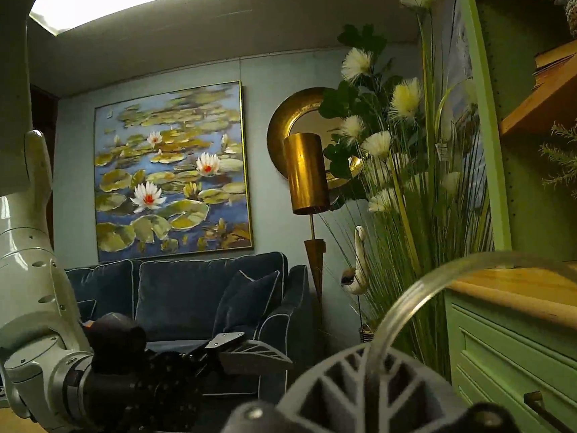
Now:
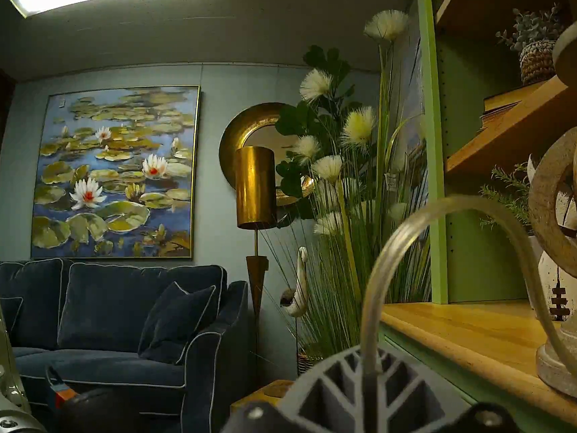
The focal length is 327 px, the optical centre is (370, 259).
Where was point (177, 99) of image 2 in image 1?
[221, 96]
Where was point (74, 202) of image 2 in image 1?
[135, 206]
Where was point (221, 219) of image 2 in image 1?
[276, 207]
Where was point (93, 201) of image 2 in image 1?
[154, 203]
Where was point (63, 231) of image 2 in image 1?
[128, 234]
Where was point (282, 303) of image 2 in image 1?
[344, 282]
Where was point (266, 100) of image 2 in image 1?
[307, 86]
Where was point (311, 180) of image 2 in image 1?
[358, 160]
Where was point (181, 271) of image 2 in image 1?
[245, 260]
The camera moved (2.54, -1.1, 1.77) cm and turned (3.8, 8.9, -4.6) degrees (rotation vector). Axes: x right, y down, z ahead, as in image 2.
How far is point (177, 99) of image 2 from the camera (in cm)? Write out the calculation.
In image 1: (221, 96)
Lens distortion: too large to triangulate
Estimated depth ≈ 207.6 cm
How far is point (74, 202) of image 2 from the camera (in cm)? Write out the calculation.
In image 1: (135, 206)
Lens distortion: too large to triangulate
Estimated depth ≈ 186.5 cm
